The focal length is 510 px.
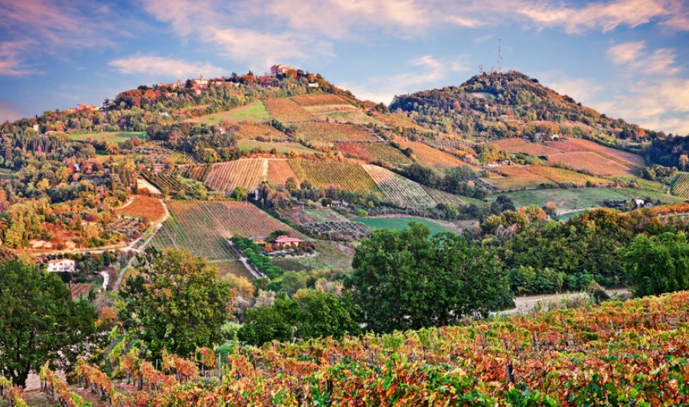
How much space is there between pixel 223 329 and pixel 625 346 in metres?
32.1

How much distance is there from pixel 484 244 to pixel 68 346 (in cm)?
4971

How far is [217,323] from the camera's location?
3106cm

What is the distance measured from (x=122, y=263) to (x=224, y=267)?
1487cm

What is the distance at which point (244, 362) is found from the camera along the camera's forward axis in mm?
19055

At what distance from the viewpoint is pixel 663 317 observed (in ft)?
60.3

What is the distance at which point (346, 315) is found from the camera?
3308 cm

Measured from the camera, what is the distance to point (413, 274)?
33123mm

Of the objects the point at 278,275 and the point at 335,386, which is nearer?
the point at 335,386

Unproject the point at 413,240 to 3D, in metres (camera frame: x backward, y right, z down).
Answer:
(-35.60, 4.80, 2.63)

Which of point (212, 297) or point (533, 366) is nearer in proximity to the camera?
point (533, 366)

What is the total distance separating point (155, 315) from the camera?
2917 cm

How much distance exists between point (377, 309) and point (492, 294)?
770 cm

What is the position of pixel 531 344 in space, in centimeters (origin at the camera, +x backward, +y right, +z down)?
(-1910, 707, 535)

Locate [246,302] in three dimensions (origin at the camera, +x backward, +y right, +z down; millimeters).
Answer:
(-54263, -10581, 10693)

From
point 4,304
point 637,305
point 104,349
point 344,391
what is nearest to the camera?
point 344,391

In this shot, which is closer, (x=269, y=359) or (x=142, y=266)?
(x=269, y=359)

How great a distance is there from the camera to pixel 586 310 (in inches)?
938

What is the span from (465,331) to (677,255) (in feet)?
70.4

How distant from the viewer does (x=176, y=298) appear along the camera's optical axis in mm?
29784

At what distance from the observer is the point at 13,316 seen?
28967mm

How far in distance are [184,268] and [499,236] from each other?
162 feet

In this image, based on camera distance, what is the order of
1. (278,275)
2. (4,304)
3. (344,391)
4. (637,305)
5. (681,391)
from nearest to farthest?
(681,391)
(344,391)
(637,305)
(4,304)
(278,275)
